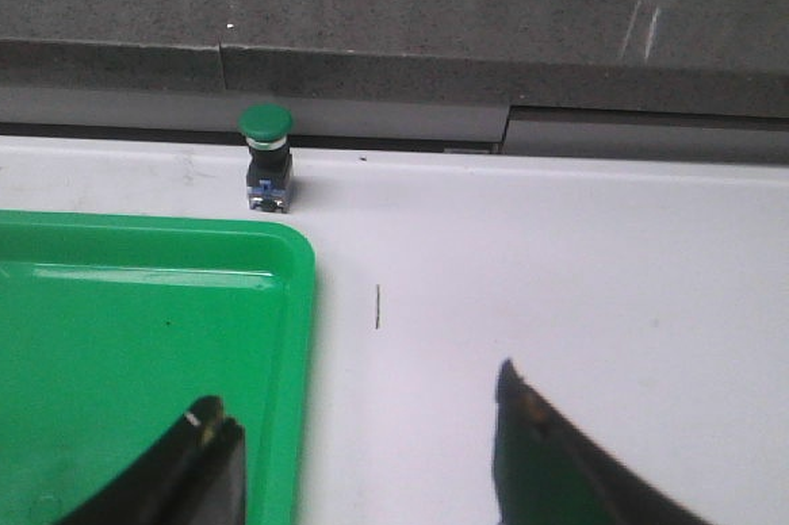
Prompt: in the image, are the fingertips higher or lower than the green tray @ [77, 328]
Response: Lower.

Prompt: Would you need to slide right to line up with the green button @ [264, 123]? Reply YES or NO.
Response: NO.

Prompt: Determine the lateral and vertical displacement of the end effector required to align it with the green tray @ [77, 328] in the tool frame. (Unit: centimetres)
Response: 18.2 left, 12.3 down

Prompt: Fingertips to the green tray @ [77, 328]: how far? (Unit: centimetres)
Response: 36.2

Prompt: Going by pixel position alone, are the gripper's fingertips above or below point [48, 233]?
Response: Below.

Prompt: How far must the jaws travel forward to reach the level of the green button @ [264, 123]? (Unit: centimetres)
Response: 37.1

